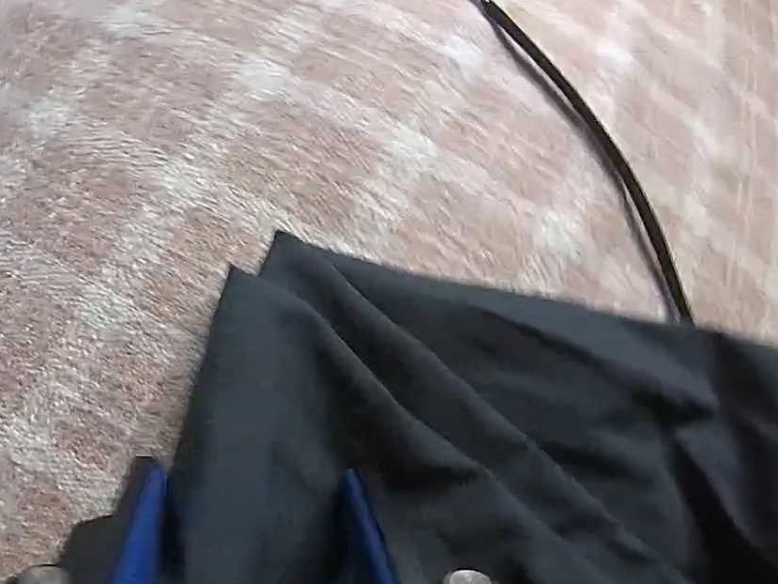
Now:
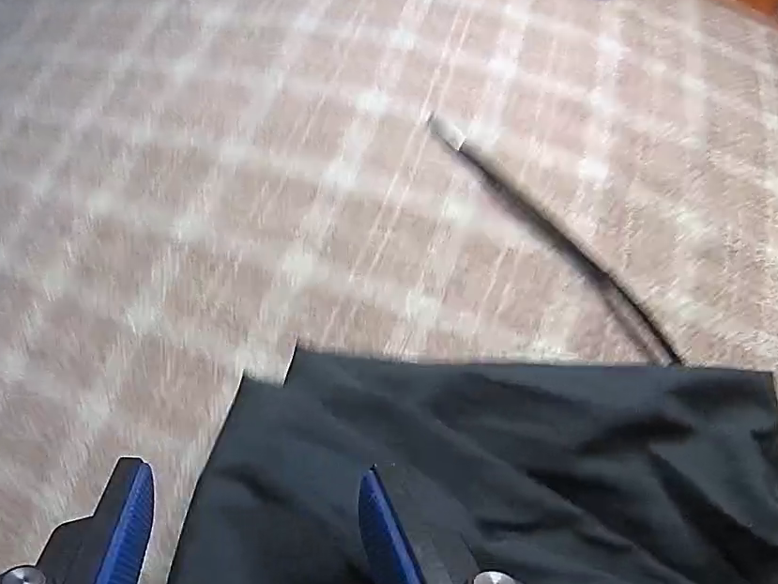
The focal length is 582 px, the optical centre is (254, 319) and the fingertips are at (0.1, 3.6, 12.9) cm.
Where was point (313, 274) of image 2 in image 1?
[282, 86]
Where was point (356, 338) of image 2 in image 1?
[329, 167]
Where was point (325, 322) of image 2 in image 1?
[290, 142]
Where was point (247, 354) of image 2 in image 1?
[181, 163]
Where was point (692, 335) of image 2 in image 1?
[706, 251]
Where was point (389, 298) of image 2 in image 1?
[374, 127]
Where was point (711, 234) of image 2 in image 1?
[727, 155]
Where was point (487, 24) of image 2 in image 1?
out of view
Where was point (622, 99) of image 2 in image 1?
[644, 0]
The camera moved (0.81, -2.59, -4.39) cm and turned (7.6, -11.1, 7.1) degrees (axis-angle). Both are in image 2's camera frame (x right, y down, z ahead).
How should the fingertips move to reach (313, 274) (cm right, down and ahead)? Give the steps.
Same point in image 1: (282, 86)
Lens distortion: too large to triangulate
Estimated depth ~ 17.8 cm
Right of the camera = (x - centre x) * depth / focal length = (313 - 254) * 17.8 / 582 = 1.8 cm
Down from the camera = (y - centre y) * depth / focal length = (274 - 319) * 17.8 / 582 = -1.4 cm
From the fingertips = (right, down, depth) - fingertips = (1.8, -1.4, 17.8) - (0.1, 3.6, 12.9) = (1.7, -5.0, 4.9) cm
Between the fingers? no
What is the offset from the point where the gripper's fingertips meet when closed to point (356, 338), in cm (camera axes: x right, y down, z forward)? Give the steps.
Same point in image 1: (329, 167)
Lens distortion: small
With the camera's turn undone = (329, 167) rotated by (-7.6, 11.1, -7.1) degrees = (429, 227)
Shift in y = 227 - 338 = -111 px
Pixels from centre = 227 - 319 = -92 px
Depth = (focal length * move down - pixels from centre * move ahead) / shift = (582 * (-2.59) - (-92) * (-4.39)) / (-111) = (-1507.38 - 403.88) / (-111) = -1911.26 / (-111) = 17.2 cm
Right of the camera = (x - centre x) * depth / focal length = (356 - 254) * 17.2 / 582 = 3.0 cm
Down from the camera = (y - centre y) * depth / focal length = (338 - 319) * 17.2 / 582 = 0.6 cm
From the fingertips = (right, down, depth) - fingertips = (3.0, 0.6, 17.2) - (0.1, 3.6, 12.9) = (2.9, -3.0, 4.3) cm
Between the fingers? no
